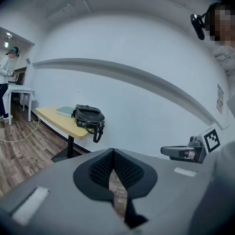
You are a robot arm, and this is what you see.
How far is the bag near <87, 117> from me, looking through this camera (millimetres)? 521 mm
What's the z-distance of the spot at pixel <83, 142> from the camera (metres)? 1.074 m
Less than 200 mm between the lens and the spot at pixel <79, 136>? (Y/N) N
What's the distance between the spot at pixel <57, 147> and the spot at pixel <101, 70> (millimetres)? 1426 mm
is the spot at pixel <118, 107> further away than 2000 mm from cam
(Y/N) N
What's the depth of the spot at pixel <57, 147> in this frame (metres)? 0.882 m
